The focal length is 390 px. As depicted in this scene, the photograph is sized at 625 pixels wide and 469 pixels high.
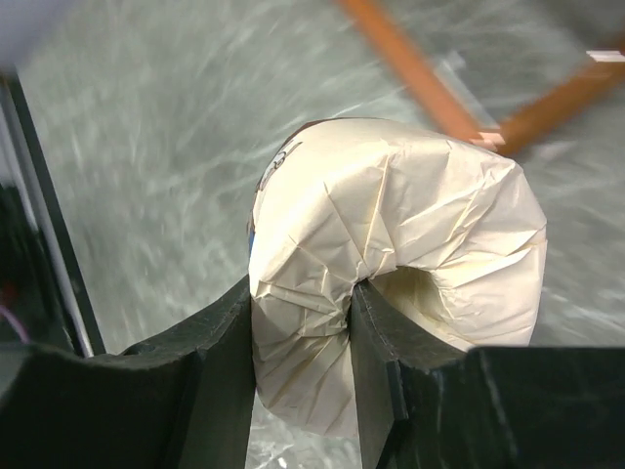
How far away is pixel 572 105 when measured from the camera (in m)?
0.229

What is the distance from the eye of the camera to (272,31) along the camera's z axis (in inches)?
14.10

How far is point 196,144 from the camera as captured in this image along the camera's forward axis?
374 millimetres

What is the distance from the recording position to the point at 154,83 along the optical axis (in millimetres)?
409

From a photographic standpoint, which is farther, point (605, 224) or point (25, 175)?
point (25, 175)

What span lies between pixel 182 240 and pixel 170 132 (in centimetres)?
11.5

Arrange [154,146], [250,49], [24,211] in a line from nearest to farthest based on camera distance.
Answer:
[250,49], [154,146], [24,211]

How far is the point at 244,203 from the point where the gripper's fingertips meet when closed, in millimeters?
206

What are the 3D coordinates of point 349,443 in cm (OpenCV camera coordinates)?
(2.1, 15.2, 27.6)

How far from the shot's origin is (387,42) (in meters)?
0.284

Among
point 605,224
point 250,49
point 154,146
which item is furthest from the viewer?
point 154,146

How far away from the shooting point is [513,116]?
0.228 metres

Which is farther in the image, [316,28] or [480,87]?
[316,28]

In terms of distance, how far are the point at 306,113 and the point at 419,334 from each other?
0.914 ft

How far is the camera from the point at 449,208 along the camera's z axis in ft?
0.389

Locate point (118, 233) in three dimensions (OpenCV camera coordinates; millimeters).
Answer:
(-209, 1, 397)

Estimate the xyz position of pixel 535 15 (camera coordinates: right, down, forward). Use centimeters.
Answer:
(15.4, -15.4, 27.0)

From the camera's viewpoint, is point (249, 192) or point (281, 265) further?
point (249, 192)

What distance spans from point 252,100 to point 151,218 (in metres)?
0.154

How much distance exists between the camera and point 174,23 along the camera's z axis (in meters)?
0.411

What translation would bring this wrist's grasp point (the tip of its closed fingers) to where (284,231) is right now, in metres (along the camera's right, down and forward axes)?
(-0.005, -0.019, -0.033)

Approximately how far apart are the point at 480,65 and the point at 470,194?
0.209 meters

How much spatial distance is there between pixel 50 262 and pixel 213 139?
0.828 feet

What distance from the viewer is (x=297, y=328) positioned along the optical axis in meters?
0.123

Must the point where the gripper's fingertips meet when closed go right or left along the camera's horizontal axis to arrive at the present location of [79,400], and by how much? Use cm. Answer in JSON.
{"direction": "left", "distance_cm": 2.1}

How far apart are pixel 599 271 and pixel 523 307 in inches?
5.39

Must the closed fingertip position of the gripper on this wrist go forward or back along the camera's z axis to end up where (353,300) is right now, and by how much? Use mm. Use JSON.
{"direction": "back", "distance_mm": 32}
